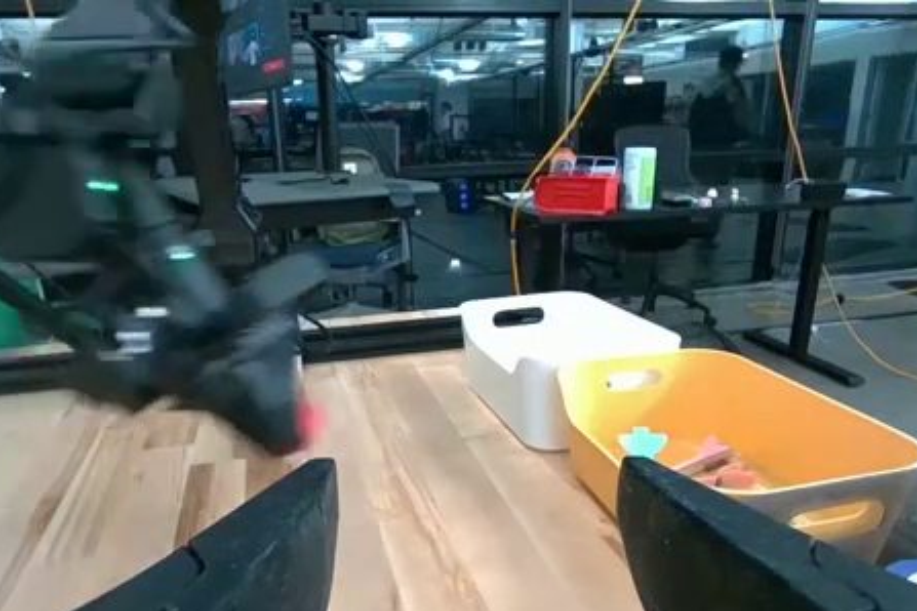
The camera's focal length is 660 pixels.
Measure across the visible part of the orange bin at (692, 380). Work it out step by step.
Actual span ≈ 22.0 cm
Edge pixels: (569, 415), (913, 476)
Apparent span = √((913 - 569)² + (476 - 415)²) = 349 px
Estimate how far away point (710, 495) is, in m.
0.089
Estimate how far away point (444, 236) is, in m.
3.840
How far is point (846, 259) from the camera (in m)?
4.533
